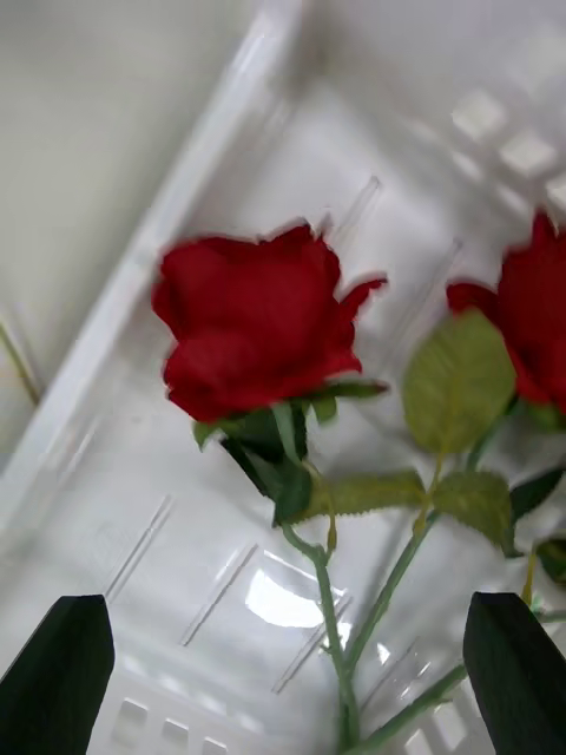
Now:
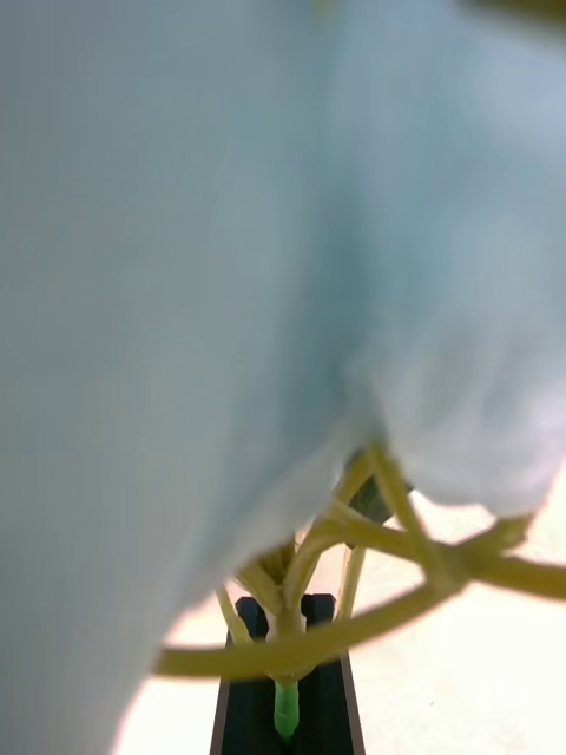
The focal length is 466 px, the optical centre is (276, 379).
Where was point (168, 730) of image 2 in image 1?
out of view
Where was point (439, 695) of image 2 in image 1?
out of view
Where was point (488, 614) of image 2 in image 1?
out of view
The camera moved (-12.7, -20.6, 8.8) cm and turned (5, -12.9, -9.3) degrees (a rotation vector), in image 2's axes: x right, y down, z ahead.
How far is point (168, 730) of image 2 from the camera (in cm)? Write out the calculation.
In image 1: out of view, so can't triangulate
Depth by eye ≈ 17.3 cm
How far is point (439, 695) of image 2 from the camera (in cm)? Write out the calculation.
In image 1: out of view, so can't triangulate
Depth by eye ≈ 14.9 cm
